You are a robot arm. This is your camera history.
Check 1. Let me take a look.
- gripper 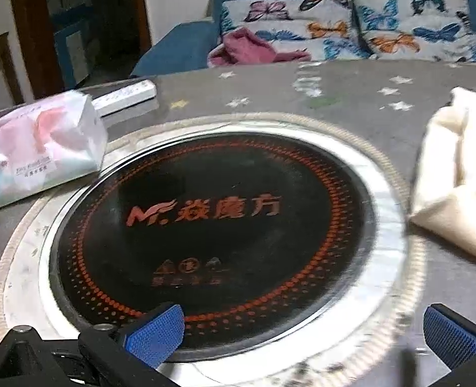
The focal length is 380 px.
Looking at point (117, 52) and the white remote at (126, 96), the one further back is point (117, 52).
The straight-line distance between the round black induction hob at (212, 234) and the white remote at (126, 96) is 28.1 centimetres.
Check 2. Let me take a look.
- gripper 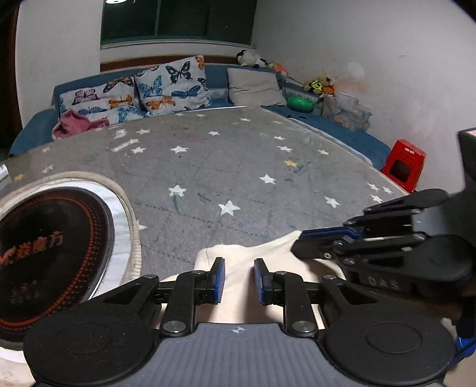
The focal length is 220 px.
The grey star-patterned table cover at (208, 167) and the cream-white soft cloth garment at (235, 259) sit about 16.8 centimetres from each other.
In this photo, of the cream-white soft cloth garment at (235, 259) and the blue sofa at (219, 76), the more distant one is the blue sofa.
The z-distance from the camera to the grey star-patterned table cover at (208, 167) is 31.3 centimetres.
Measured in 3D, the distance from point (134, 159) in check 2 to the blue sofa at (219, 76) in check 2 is 184.5 centimetres.
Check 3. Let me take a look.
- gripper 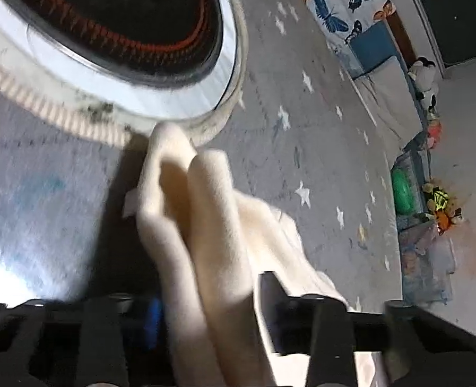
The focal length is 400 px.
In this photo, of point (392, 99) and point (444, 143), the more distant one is point (444, 143).
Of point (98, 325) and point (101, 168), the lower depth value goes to point (98, 325).
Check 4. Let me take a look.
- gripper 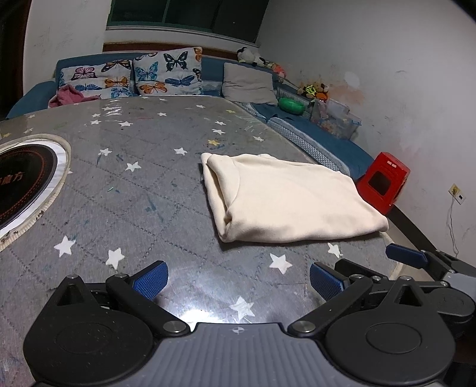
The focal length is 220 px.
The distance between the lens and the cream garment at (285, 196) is 27.5 centimetres.
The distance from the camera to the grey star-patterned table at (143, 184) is 25.9 centimetres.
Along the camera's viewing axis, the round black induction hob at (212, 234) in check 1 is 24.2 centimetres out.
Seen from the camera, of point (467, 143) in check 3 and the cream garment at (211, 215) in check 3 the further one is point (467, 143) in check 3.
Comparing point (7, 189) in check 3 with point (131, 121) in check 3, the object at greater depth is point (131, 121) in check 3.
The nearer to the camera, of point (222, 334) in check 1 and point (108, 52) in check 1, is point (222, 334) in check 1.
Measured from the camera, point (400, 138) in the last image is 145.0 centimetres away.
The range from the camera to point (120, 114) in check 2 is 122.0 centimetres.
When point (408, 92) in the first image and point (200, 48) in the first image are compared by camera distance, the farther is point (200, 48) in the first image.
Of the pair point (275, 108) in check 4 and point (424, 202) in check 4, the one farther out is point (275, 108) in check 4.
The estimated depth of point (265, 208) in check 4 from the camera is 24.2 centimetres.
